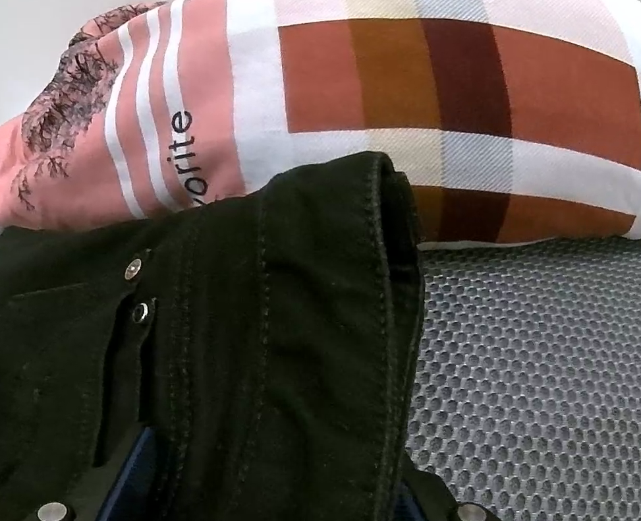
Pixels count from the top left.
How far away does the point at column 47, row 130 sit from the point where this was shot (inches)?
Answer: 10.4 inches
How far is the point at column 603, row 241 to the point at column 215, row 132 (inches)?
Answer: 9.0 inches
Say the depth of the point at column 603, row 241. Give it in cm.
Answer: 20.3 centimeters
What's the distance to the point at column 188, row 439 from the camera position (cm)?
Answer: 10.1 centimeters
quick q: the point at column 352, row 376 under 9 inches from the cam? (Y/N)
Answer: Y
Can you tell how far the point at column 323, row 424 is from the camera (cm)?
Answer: 8.9 centimeters
